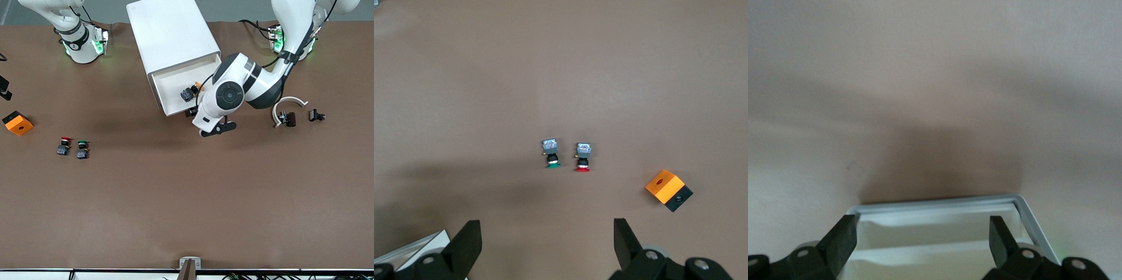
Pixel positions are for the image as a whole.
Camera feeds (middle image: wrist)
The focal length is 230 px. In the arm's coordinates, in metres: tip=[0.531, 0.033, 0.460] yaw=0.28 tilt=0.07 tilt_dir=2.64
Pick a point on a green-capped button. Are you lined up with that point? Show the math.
Green-capped button: pixel (550, 154)
Going straight down, the gripper lands at: (565, 151)
Offset right in the image ≈ -0.039 m
Offset up in the image ≈ -0.006 m
Image right, in the arm's axes = (cos(yaw), sin(yaw)) = (cos(0.28), sin(0.28)) = (0.961, 0.276)
Image up, in the arm's axes = (-sin(yaw), cos(yaw)) = (-0.276, 0.961)
Move = offset right × image right + offset up × image up = -0.039 × (0.961, 0.276) + (-0.006) × (-0.276, 0.961) = (-0.036, -0.017) m
New position = tip + move = (0.531, 0.033) + (-0.036, -0.017) = (0.495, 0.016) m
Distance to move = √((-0.036)² + (-0.017)²) = 0.040 m
Lined up (within 0.02 m)? 0.040 ≥ 0.02, so no
